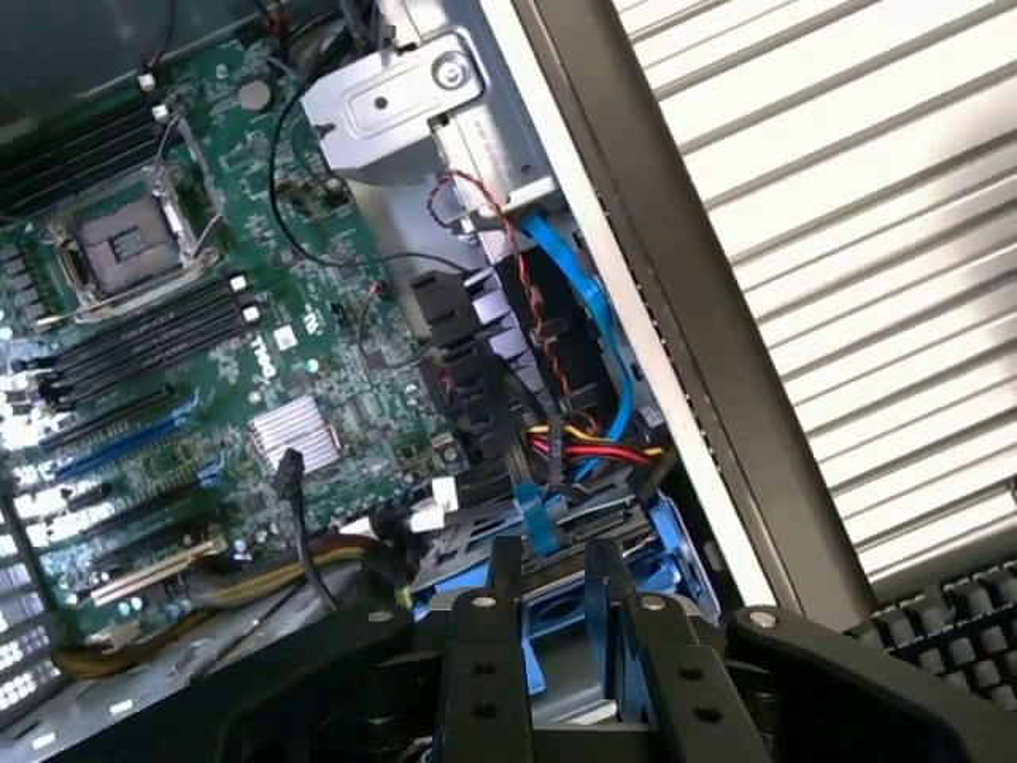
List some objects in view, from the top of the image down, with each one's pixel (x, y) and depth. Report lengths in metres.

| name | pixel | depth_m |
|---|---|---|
| silver ribbed metal panel | [854, 164] | 0.404 |
| red twisted wire | [533, 296] | 0.299 |
| silver heatsink | [299, 425] | 0.390 |
| green motherboard | [167, 460] | 0.401 |
| black keyboard | [963, 631] | 0.374 |

